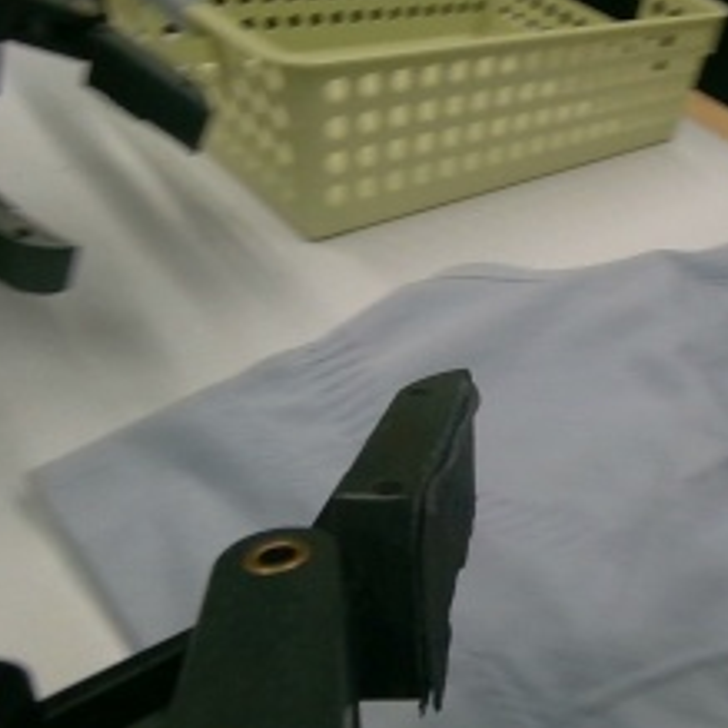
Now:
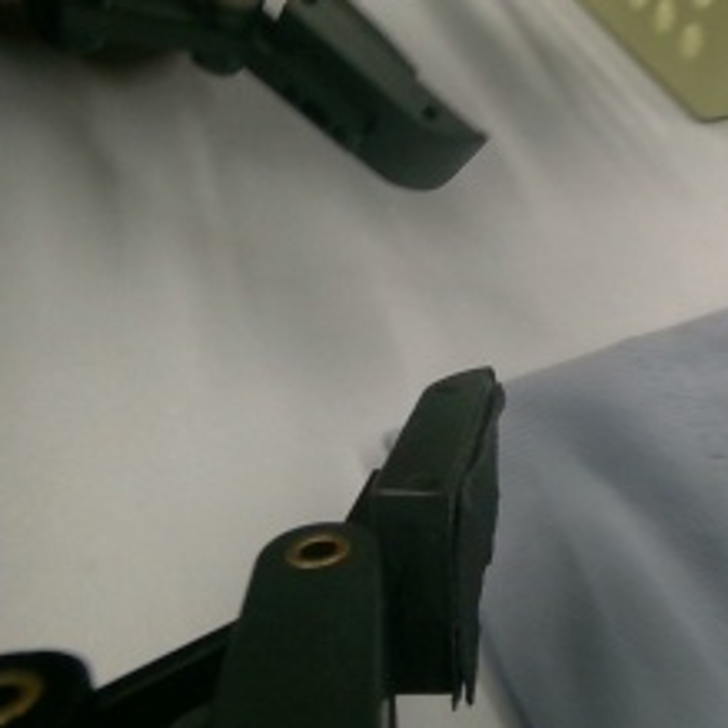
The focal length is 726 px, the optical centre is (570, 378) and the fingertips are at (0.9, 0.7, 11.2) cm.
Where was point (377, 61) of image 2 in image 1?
out of view
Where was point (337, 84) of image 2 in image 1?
out of view
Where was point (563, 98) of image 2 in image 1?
[201, 236]
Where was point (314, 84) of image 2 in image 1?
out of view
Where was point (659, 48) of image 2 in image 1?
[274, 194]
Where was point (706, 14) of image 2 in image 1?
[292, 169]
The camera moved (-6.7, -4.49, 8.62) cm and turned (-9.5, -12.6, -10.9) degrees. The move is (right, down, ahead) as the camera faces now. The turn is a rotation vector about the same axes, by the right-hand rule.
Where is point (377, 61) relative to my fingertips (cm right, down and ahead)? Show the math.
In image 1: out of view, so can't triangulate
Estimated depth ≈ 12.8 cm
Right of the camera = (x - centre x) × depth / focal length = (377 - 570) × 12.8 / 726 = -3.4 cm
Down from the camera = (y - centre y) × depth / focal length = (61 - 378) × 12.8 / 726 = -5.6 cm
Offset = (right, down, depth) - fingertips = (-3.4, -5.6, 12.8) - (0.9, 0.7, 11.2) = (-4.3, -6.3, 1.6) cm
If I closed now, would that point be between the fingertips? no
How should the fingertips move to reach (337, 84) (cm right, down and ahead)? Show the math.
In image 1: out of view, so can't triangulate
Estimated depth ≈ 12.8 cm
Right of the camera = (x - centre x) × depth / focal length = (337 - 570) × 12.8 / 726 = -4.1 cm
Down from the camera = (y - centre y) × depth / focal length = (84 - 378) × 12.8 / 726 = -5.2 cm
Offset = (right, down, depth) - fingertips = (-4.1, -5.2, 12.8) - (0.9, 0.7, 11.2) = (-5.0, -5.9, 1.6) cm
If I closed now, would that point be between the fingertips? no
